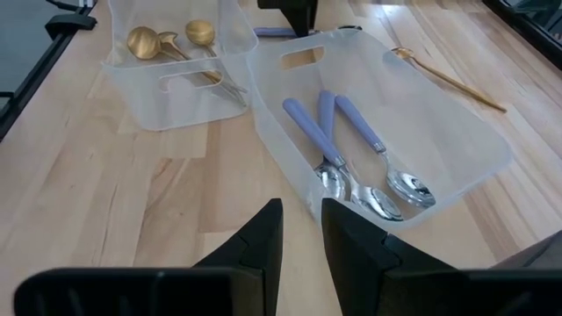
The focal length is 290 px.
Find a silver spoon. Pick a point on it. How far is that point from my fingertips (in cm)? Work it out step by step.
Where the fingertips would meet: at (308, 208), depth ≈ 10.9 cm
Silver spoon: at (370, 197), depth ≈ 25.4 cm
Ahead = object depth - fingertip depth = 25.4 - 10.9 = 14.5 cm
Right of the fingertips ≈ 7.0 cm
Down from the fingertips ≈ 1.6 cm
Straight-line distance = sqrt(ahead^2 + right^2 + down^2) = sqrt(14.5^2 + 7.0^2 + 1.6^2) = 16.2 cm
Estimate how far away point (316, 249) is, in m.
0.239
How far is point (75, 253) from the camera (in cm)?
22.1
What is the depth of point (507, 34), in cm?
52.0
